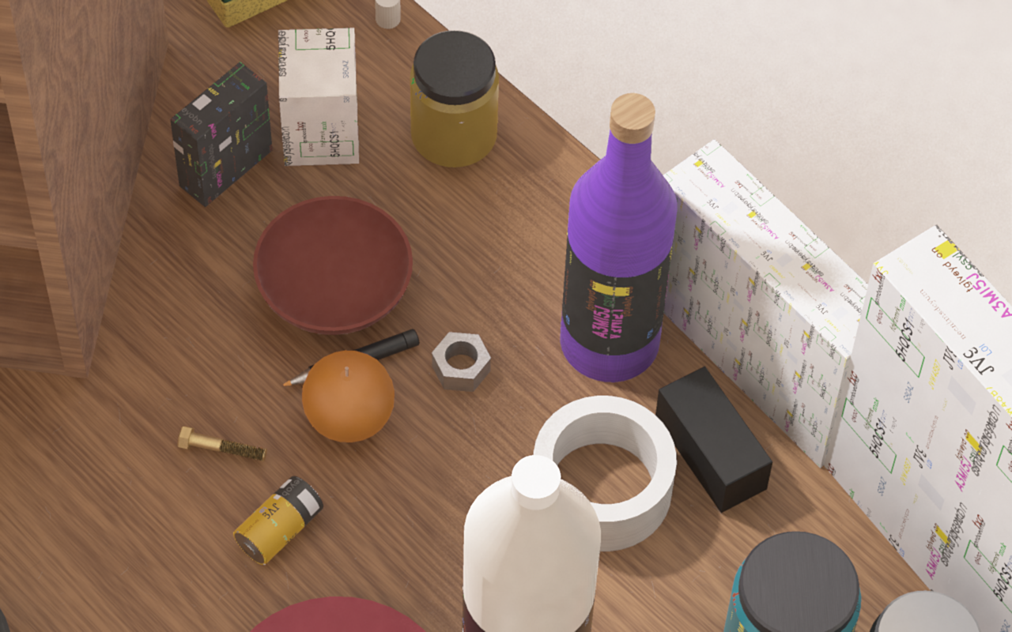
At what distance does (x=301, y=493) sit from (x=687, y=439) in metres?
0.285

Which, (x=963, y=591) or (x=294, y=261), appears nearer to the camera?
(x=963, y=591)

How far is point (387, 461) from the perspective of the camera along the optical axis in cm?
214.1

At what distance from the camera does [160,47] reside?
2.300 m

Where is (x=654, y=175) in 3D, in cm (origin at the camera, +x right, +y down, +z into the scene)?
(10.3, -9.7, 200.2)

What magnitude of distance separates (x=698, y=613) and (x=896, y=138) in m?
1.129

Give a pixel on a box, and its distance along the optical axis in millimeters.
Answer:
(713, 439), 2106 millimeters

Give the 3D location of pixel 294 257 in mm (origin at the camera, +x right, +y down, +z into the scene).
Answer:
(-163, -45, 2223)

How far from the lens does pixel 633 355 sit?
215.2 centimetres

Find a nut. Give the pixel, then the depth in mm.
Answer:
(465, 347), 2180 mm

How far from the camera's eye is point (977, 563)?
2.003 m

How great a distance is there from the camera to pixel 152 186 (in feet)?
7.425

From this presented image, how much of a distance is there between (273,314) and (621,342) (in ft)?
0.898

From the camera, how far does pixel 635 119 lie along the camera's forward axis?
1938mm

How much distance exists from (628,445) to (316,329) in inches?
9.78

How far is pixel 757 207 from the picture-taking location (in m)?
2.070

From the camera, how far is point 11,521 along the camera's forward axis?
210.9cm

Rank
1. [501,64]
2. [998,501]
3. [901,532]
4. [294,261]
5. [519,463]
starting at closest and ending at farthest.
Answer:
[519,463] < [998,501] < [901,532] < [294,261] < [501,64]

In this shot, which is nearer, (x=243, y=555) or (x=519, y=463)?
(x=519, y=463)
